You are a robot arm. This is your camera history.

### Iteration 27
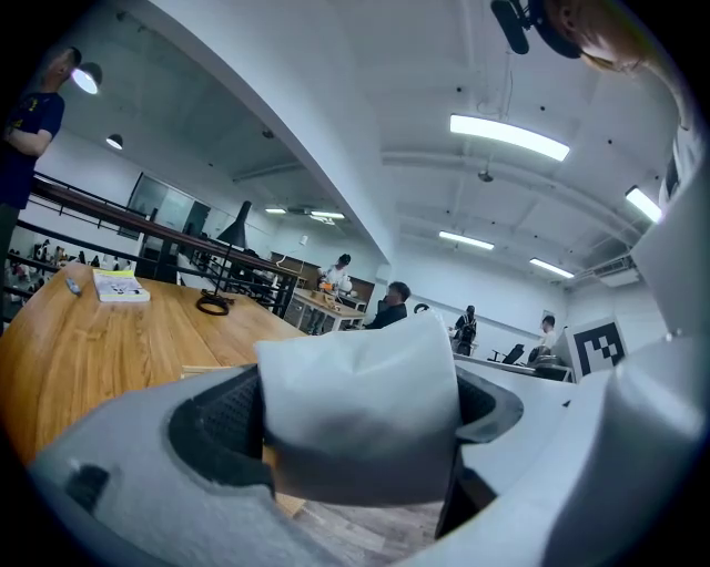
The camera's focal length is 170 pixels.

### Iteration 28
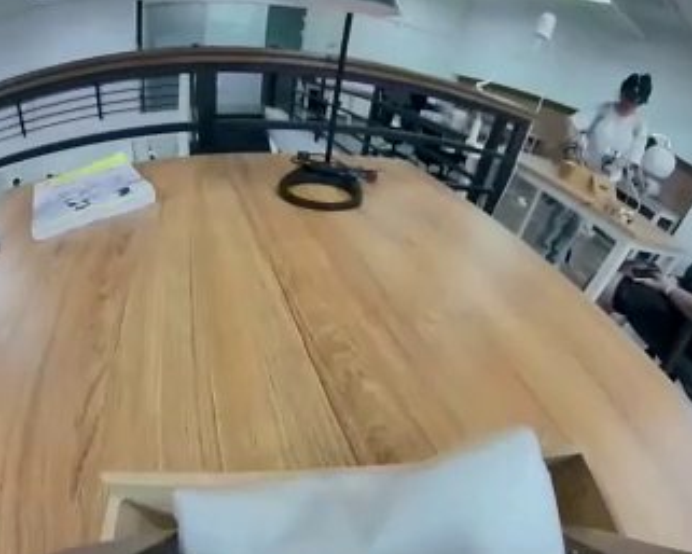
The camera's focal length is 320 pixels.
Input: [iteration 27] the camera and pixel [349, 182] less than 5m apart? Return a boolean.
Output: true
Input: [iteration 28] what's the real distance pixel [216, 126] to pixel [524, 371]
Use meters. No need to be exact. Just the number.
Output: 1.1
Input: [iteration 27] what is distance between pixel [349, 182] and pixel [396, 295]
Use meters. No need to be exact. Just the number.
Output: 1.7
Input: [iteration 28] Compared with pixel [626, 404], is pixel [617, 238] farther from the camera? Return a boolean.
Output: true
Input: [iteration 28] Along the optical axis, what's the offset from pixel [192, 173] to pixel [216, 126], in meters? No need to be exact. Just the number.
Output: 0.4
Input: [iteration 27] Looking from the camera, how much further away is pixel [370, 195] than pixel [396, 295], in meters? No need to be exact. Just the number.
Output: 0.9
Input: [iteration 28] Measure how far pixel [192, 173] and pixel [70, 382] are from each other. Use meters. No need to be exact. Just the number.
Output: 0.5
